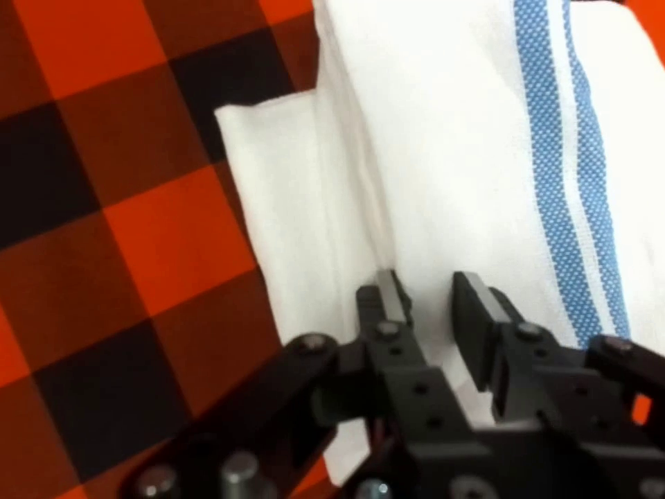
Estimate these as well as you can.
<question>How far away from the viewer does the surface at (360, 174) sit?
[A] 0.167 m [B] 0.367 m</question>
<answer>[A] 0.167 m</answer>
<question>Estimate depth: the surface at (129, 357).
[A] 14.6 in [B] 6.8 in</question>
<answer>[B] 6.8 in</answer>
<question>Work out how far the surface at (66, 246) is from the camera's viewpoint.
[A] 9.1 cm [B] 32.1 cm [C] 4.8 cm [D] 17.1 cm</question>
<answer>[D] 17.1 cm</answer>
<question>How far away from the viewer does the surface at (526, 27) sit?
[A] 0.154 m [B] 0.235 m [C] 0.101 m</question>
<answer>[A] 0.154 m</answer>
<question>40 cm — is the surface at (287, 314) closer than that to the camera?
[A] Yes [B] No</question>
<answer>[A] Yes</answer>
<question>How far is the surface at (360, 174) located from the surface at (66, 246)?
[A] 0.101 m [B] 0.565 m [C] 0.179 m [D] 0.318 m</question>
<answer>[A] 0.101 m</answer>
